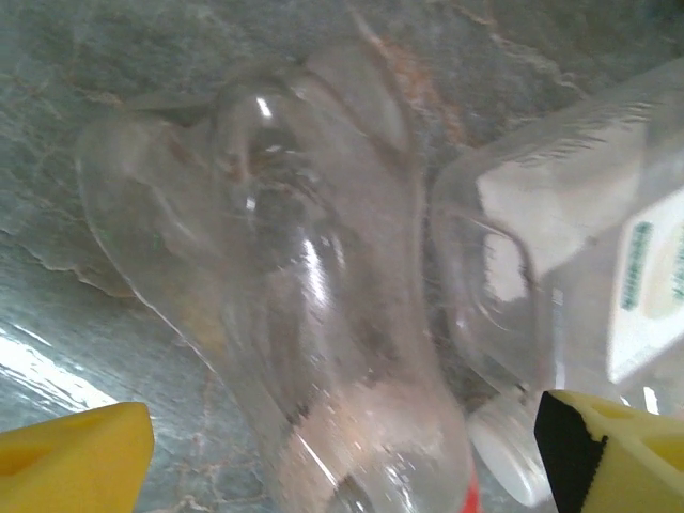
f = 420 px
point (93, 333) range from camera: 0.114 meters
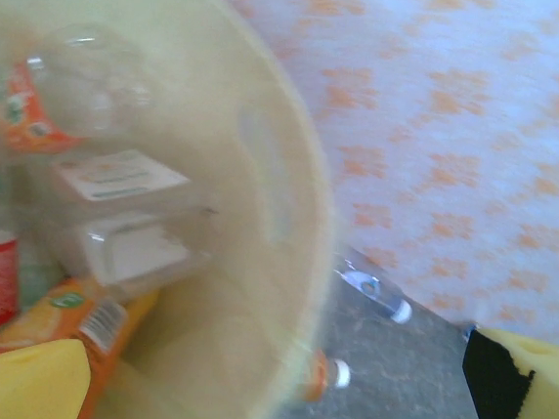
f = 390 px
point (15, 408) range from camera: 0.071 meters
